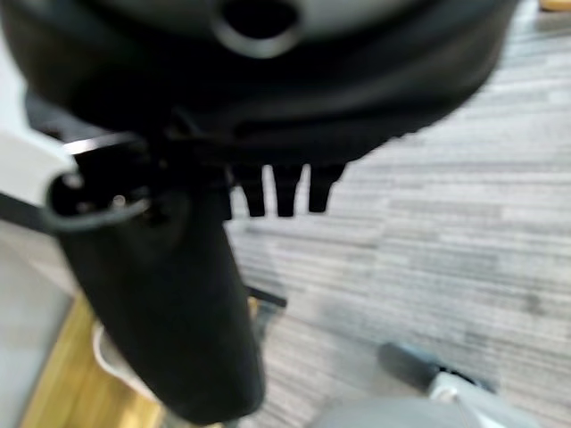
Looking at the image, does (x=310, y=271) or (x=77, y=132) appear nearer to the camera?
(x=77, y=132)

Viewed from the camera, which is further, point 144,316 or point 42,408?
point 42,408

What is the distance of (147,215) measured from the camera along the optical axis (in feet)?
0.21

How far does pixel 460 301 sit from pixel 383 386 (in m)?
0.22

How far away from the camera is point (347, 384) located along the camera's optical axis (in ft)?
1.82

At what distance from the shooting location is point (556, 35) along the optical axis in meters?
0.60

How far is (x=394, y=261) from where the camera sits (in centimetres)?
59.2

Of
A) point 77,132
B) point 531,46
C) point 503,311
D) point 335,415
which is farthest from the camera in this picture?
point 531,46

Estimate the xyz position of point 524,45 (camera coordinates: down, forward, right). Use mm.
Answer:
(-416, 629, 566)

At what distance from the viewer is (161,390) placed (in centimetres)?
9.3

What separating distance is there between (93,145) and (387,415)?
0.21 metres

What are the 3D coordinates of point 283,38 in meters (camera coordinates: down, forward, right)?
(-0.030, 0.045, 0.000)

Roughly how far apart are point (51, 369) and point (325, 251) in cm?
60.7

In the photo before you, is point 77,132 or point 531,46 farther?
point 531,46

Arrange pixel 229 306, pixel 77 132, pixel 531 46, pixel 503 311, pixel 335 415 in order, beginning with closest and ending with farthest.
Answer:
pixel 77 132 < pixel 229 306 < pixel 335 415 < pixel 503 311 < pixel 531 46

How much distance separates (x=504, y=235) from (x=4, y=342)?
935mm

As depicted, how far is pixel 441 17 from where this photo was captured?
4.5 cm

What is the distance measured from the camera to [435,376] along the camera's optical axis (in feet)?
1.59

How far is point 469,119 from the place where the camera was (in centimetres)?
62.8

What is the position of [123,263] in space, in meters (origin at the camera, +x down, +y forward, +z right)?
(0.010, 0.067, -0.040)

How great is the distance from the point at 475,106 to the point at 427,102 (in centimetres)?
75.6

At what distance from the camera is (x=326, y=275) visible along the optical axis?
2.174 ft

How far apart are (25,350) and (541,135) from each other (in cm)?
108.8
